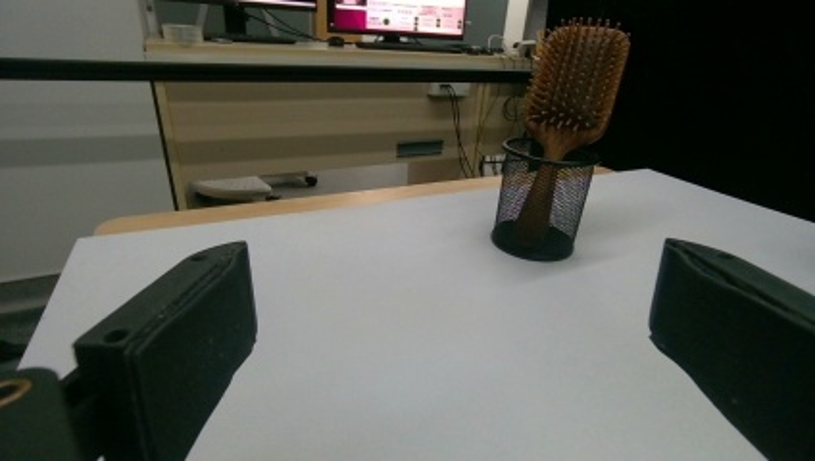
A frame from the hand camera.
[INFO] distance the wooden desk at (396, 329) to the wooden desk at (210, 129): 126.5 cm
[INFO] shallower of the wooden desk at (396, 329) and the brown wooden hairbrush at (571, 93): the wooden desk
